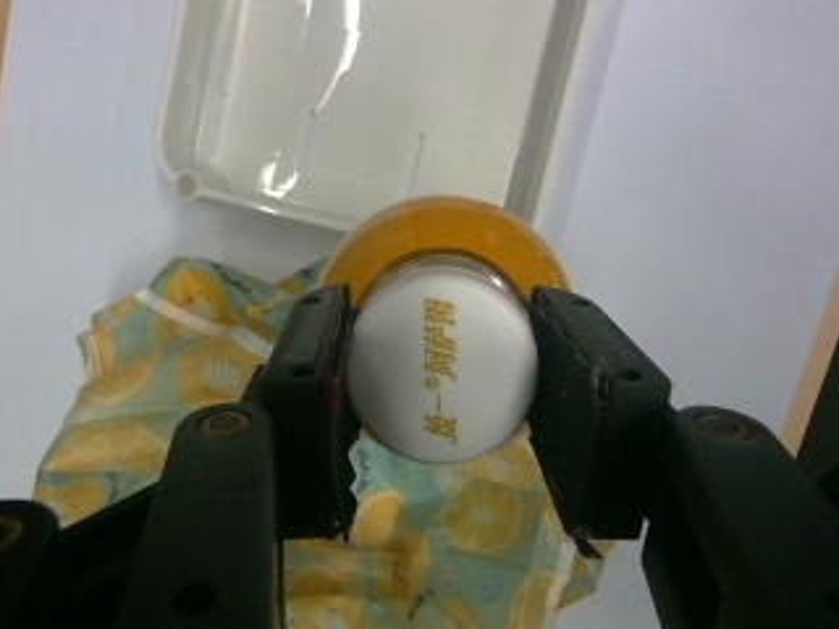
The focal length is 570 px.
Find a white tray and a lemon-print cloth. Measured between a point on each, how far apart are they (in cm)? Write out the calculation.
White tray: at (347, 106), depth: about 32.0 cm
Lemon-print cloth: at (454, 556), depth: about 29.3 cm
Difference across the image: about 24.9 cm
Depth difference = 32.0 - 29.3 = 2.7 cm
Distance = sqrt(difference across the image^2 + depth difference^2) = sqrt(24.9^2 + 2.7^2) = 25.0 cm
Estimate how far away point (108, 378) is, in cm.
26.6
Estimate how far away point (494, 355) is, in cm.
9.1
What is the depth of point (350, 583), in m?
0.305
